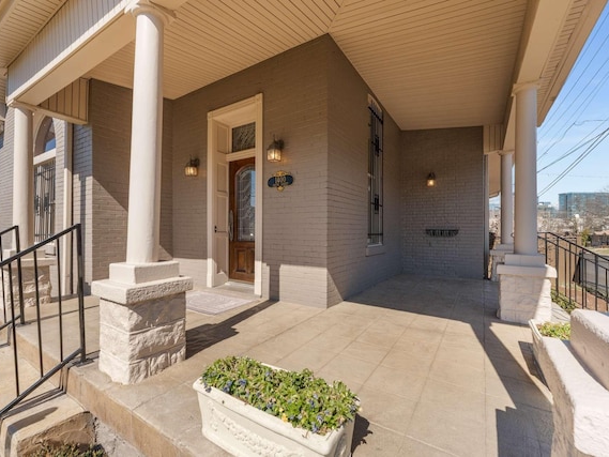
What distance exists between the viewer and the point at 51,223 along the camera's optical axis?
16.2ft

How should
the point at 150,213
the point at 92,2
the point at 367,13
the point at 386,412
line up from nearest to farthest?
the point at 386,412 → the point at 150,213 → the point at 92,2 → the point at 367,13

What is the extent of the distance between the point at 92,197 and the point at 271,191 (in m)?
2.57

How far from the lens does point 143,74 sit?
85.4 inches

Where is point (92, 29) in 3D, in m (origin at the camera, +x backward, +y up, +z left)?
(-2.52, 1.72, 1.83)

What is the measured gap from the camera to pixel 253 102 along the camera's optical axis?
4.28 m

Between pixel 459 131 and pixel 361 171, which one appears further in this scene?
pixel 459 131

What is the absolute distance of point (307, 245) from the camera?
381 cm

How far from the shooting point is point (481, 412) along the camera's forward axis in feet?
5.77

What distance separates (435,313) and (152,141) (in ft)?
11.5

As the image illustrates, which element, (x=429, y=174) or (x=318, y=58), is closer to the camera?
(x=318, y=58)

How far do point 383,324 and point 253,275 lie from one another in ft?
7.28

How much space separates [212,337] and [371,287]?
3073 mm

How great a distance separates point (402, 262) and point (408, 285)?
5.39 feet

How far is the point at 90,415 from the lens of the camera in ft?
6.29

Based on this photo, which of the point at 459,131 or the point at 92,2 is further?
the point at 459,131

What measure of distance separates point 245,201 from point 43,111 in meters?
2.91

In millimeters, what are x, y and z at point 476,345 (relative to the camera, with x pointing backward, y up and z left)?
(-2730, -1034, -1520)

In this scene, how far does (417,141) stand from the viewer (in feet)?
22.8

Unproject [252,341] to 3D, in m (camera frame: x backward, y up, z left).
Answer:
(-2.67, -1.02, 0.47)

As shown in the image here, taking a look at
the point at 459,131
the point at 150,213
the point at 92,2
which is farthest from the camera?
the point at 459,131

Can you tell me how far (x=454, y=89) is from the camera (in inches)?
197

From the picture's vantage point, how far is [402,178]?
23.2 feet
